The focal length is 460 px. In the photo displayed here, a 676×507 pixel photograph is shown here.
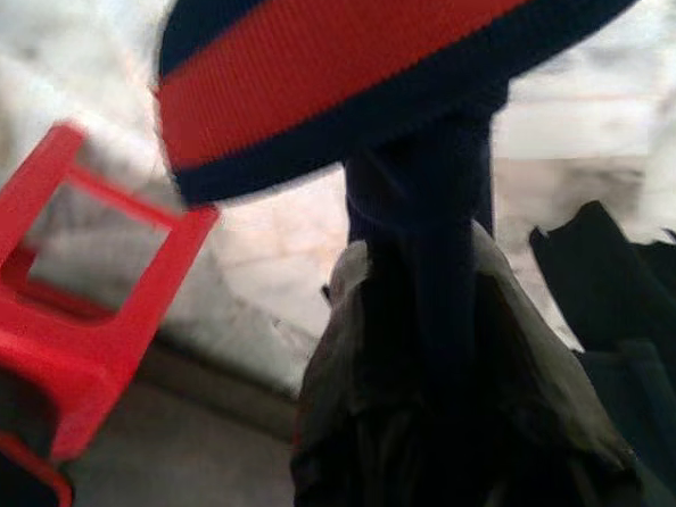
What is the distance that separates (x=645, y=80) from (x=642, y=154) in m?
0.146

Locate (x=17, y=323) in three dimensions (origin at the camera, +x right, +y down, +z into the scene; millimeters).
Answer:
(-440, 96, 635)

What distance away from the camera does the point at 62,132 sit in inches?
32.83

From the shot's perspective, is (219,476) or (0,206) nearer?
(0,206)

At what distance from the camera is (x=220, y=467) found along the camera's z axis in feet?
3.109

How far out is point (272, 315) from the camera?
1127mm

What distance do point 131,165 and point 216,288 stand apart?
1.090ft

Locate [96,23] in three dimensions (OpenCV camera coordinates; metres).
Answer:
(-0.392, -0.373, 0.737)

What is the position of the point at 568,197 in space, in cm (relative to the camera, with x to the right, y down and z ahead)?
(46.9, -11.4, 91.9)

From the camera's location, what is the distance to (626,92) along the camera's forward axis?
792 mm

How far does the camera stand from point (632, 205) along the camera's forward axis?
3.045 ft

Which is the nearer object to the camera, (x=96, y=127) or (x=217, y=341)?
(x=96, y=127)

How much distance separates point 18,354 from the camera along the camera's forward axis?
0.626 m

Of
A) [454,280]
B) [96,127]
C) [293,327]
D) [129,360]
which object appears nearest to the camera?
[454,280]

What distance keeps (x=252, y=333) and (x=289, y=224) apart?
1.163 ft

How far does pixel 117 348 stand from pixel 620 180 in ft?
3.149

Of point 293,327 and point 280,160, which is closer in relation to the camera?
point 280,160

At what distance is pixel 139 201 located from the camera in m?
0.846

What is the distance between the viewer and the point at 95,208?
3.094 feet

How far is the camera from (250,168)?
0.061 metres

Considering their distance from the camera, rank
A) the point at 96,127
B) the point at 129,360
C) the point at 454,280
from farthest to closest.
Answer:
the point at 96,127 → the point at 129,360 → the point at 454,280

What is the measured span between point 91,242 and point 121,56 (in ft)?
1.366

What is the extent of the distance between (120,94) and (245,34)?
877 mm
